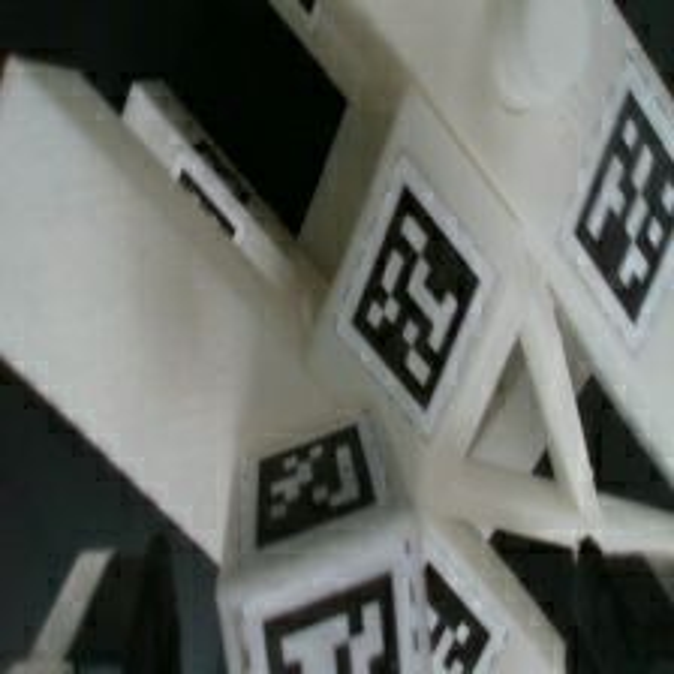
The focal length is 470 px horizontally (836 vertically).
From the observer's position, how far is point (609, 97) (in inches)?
4.10

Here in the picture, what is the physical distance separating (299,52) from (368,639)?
139 mm

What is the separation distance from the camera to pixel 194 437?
0.102 meters

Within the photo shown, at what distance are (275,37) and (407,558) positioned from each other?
13.9cm

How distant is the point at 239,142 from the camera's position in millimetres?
184

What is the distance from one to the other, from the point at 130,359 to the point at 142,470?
0.014 meters

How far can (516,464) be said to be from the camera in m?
0.194

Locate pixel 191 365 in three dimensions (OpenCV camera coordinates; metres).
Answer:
(-0.032, 0.004, 0.100)

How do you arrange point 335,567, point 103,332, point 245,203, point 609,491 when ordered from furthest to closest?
point 609,491 > point 245,203 > point 103,332 > point 335,567

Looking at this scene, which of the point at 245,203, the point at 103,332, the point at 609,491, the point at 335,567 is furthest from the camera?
the point at 609,491

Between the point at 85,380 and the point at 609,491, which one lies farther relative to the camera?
the point at 609,491

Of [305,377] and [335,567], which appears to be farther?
[305,377]

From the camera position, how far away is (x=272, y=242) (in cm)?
16.7

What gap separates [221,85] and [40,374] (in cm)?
10.3

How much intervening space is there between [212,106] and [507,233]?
120 mm

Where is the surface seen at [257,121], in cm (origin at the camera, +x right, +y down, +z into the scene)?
(-3.3, -4.6, 18.4)

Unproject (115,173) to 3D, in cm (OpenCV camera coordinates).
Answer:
(-4.5, -1.8, 9.4)

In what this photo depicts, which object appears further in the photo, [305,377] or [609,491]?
[609,491]

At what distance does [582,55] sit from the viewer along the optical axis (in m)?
0.085

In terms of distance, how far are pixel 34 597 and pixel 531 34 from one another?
0.217 metres

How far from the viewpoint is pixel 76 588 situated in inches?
2.87

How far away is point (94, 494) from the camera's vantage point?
7.68 inches

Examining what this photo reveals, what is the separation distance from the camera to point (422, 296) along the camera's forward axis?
4.16 inches
